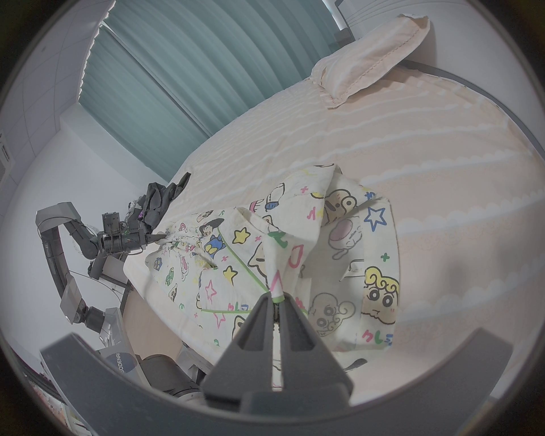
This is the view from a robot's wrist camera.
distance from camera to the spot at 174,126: 148 cm.
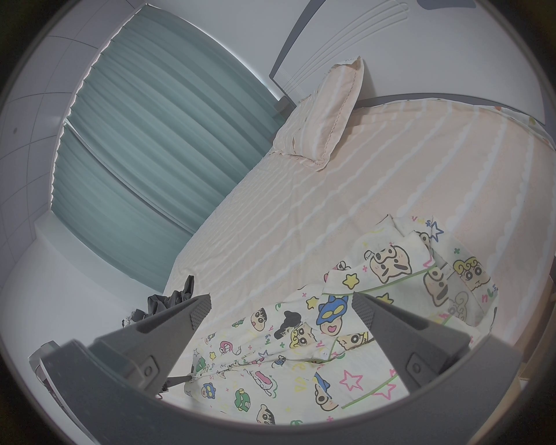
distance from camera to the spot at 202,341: 33 cm.
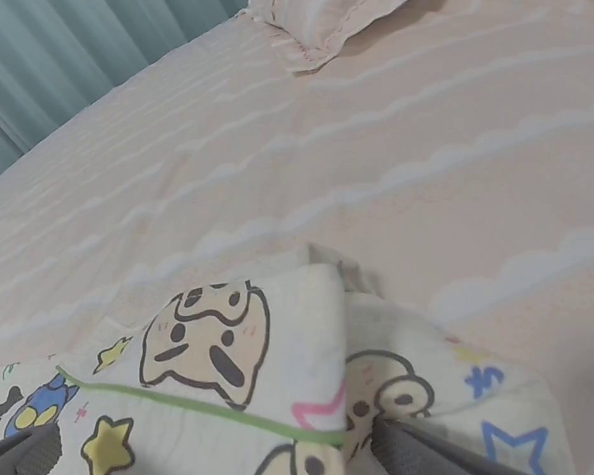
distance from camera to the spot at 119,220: 26 cm.
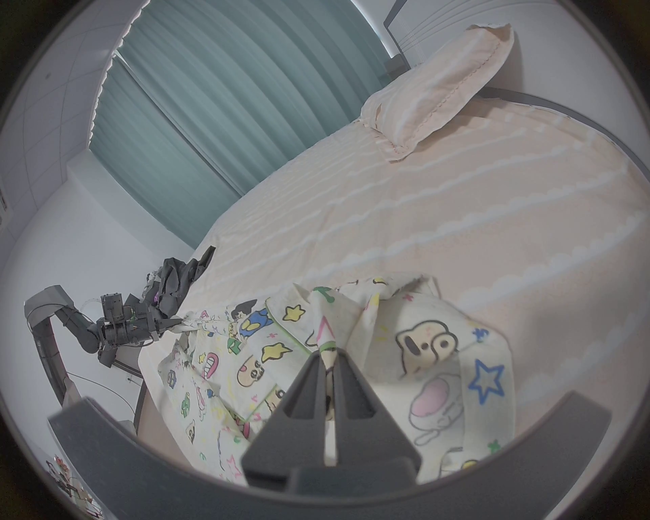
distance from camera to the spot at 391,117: 30 cm.
